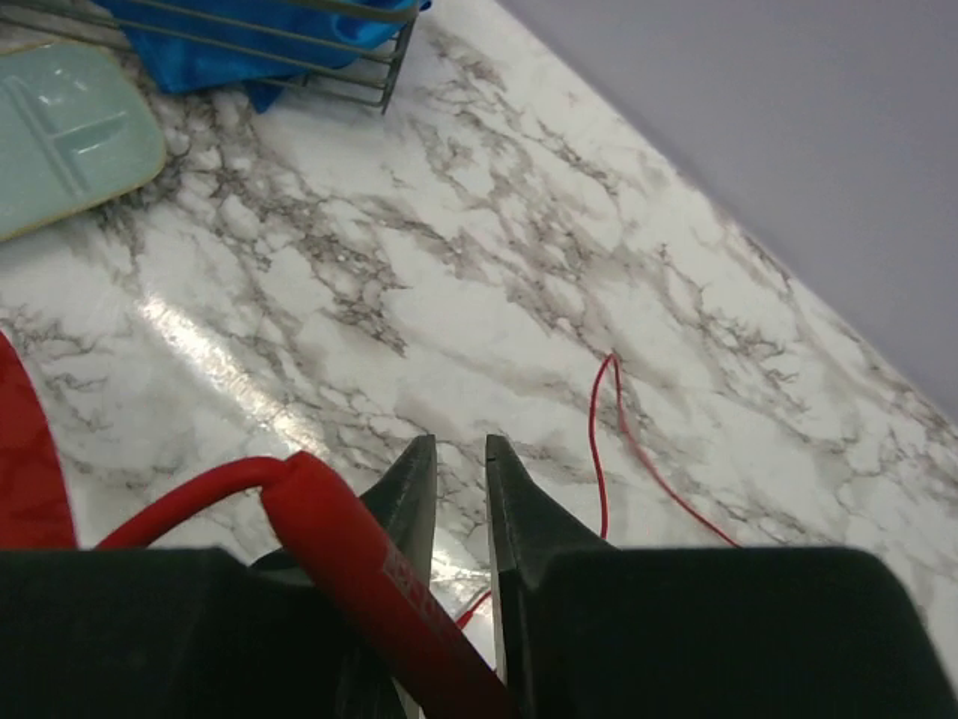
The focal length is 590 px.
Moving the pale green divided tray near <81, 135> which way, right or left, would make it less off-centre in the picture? right
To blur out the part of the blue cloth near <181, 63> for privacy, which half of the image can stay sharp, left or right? right
